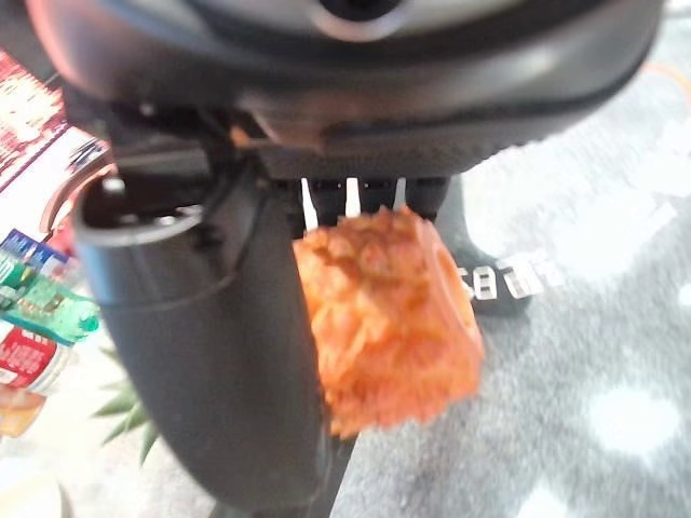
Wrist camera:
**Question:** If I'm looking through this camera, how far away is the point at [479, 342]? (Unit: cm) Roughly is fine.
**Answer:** 11 cm

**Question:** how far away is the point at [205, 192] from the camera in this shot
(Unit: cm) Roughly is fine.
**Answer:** 5 cm

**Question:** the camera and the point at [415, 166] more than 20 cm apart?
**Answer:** no

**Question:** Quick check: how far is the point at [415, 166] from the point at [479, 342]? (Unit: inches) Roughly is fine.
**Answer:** 3 in

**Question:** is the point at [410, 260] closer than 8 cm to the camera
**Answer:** no

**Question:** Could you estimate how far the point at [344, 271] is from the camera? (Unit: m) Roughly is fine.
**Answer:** 0.11 m

